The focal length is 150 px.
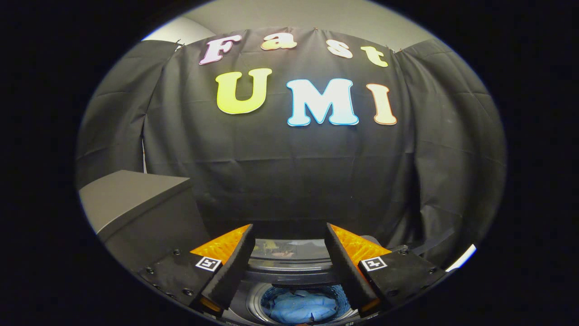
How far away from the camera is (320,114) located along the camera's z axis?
67.6cm

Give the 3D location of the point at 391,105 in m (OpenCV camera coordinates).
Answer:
(0.575, -0.430, 0.651)

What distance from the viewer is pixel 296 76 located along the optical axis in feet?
2.14

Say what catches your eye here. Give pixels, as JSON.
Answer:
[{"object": "washing machine", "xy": [289, 272]}]

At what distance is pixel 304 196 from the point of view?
0.76 meters

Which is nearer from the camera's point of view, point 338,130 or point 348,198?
point 338,130

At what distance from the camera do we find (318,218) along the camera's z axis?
2.575 ft

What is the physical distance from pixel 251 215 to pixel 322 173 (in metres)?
0.47

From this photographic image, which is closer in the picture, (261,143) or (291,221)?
(261,143)

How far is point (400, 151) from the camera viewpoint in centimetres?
70.6

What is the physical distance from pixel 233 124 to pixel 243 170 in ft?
0.93

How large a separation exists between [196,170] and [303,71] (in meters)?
0.86

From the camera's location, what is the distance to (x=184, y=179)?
0.732 ft

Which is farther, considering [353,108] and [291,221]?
[291,221]

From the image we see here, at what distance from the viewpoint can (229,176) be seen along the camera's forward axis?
732 millimetres

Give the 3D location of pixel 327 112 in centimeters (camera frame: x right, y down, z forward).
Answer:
(16.8, -32.5, 67.4)

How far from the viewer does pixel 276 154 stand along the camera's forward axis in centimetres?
72.3

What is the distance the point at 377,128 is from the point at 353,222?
63.7 centimetres
